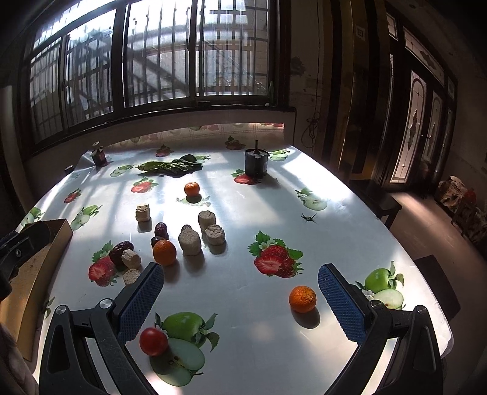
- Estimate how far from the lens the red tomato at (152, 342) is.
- 13cm
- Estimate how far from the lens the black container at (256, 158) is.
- 43cm
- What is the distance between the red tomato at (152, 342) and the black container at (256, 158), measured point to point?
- 41cm
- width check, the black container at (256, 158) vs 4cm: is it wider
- yep
